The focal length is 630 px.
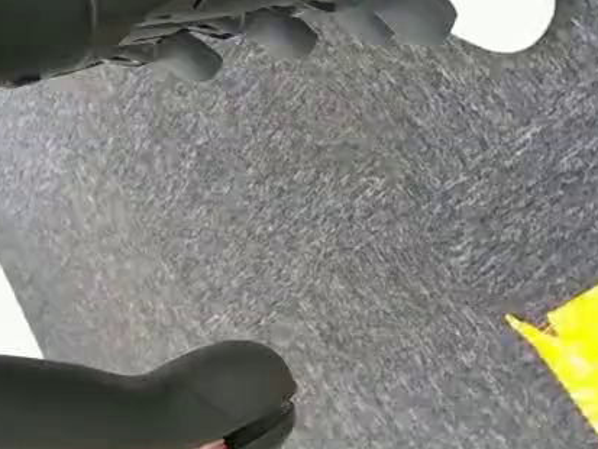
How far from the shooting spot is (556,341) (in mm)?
672

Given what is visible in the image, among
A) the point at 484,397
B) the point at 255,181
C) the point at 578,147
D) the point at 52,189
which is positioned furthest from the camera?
the point at 52,189

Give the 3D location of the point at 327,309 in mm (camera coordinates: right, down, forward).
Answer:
(40, 117, 873)

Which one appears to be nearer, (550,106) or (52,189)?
(550,106)

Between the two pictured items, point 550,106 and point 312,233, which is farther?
point 312,233

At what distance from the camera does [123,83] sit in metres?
1.04

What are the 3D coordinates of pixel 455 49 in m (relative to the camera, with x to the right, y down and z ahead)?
(0.168, -0.188, 0.663)

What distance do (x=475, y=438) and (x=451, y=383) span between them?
72 mm

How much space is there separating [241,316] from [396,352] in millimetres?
282

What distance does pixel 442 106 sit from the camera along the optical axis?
2.258ft

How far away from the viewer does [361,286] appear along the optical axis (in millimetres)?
825

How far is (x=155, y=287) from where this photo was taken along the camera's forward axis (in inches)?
44.08

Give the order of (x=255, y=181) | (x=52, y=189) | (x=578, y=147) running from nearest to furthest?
(x=578, y=147)
(x=255, y=181)
(x=52, y=189)

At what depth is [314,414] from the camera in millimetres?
942

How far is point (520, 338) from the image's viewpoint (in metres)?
0.70

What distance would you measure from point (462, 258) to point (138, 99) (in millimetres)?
596

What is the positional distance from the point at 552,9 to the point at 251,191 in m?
0.48

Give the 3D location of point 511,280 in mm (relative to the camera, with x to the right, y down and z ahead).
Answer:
(233, 61, 687)

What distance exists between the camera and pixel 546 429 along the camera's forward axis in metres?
0.71

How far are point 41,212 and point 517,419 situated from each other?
3.332ft

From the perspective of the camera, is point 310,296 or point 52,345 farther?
point 52,345

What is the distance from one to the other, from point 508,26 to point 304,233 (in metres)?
0.39

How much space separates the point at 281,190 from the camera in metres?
0.87
